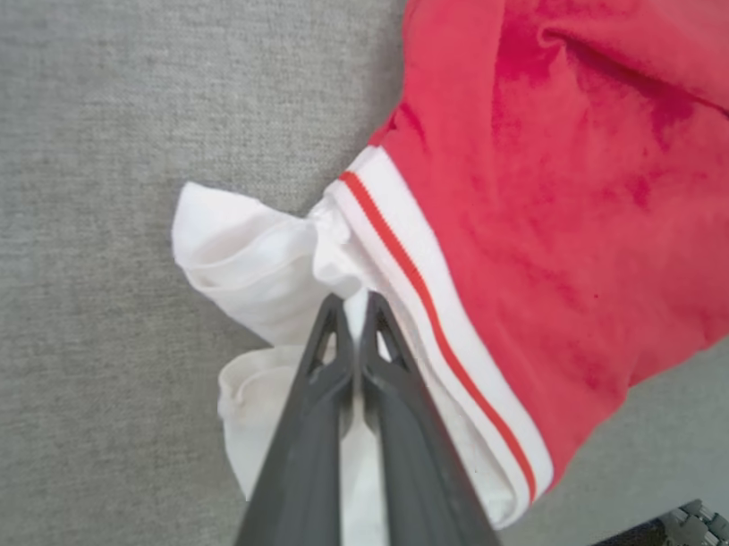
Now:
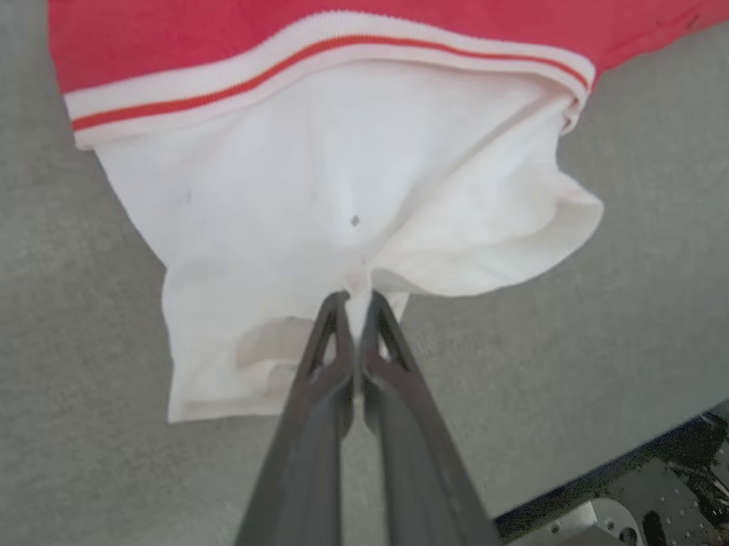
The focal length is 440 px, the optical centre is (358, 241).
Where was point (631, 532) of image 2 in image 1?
out of view
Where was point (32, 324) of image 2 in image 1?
[20, 249]
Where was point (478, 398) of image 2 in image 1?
hidden
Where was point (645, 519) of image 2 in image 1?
out of view
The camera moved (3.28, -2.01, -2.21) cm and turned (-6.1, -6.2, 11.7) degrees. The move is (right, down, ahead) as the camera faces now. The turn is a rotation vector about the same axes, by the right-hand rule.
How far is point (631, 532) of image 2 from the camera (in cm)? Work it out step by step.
Same point in image 1: out of view, so can't triangulate
Estimated depth ≈ 46.3 cm
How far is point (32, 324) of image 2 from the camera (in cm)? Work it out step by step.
Same point in image 1: (20, 249)
Lens distortion: too large to triangulate
Estimated depth ≈ 13.4 cm
